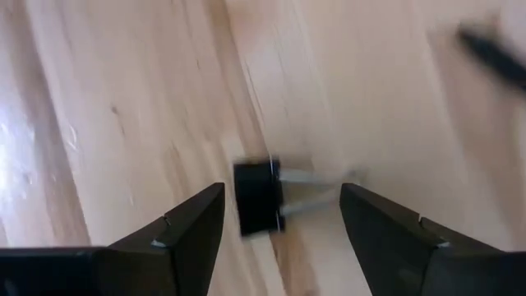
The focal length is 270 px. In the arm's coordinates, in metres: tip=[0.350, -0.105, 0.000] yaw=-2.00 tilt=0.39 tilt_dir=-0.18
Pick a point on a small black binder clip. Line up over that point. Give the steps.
Small black binder clip: pixel (256, 197)
Where the gripper would land: (289, 191)
Offset right in the picture ≈ -0.014 m
Offset up in the picture ≈ -0.002 m
Picture right, in the arm's axes = (cos(yaw), sin(yaw)) = (cos(-2.00), sin(-2.00)) = (-0.416, -0.909)
Picture up, in the arm's axes = (-sin(yaw), cos(yaw)) = (0.909, -0.416)
Move = offset right * picture right + offset up * picture up = -0.014 * (-0.416, -0.909) + (-0.002) * (0.909, -0.416) = (0.004, 0.014) m
New position = tip + move = (0.350, -0.105) + (0.004, 0.014) = (0.354, -0.091) m
Distance to move = sqrt(0.004^2 + 0.014^2) = 0.015 m
Lined up already (within 0.02 m)? 0.015 < 0.02, so yes
